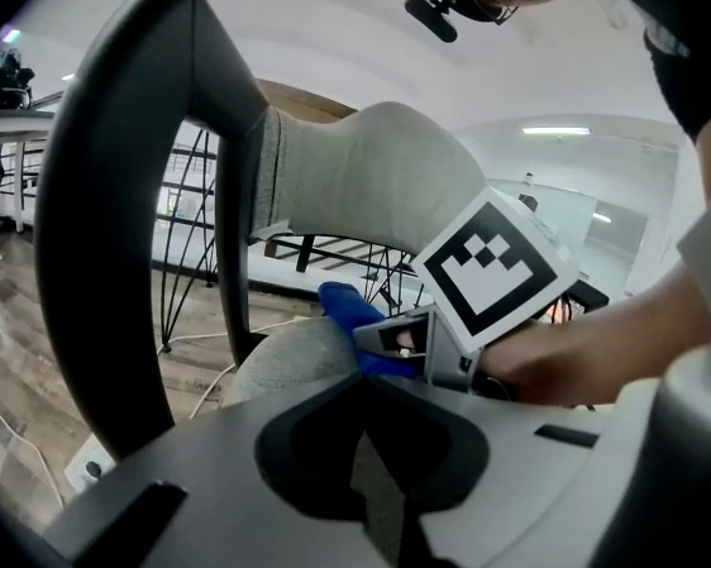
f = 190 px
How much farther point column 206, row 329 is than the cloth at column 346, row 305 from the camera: 394 mm.
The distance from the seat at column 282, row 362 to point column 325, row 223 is 180 mm.
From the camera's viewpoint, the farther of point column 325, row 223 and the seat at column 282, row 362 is point column 325, row 223.
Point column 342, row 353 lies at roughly 188 mm from the camera.
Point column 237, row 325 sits 174 mm from the camera.
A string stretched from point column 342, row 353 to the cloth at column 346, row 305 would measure 57 mm.
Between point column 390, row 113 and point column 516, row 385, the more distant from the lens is point column 390, row 113.
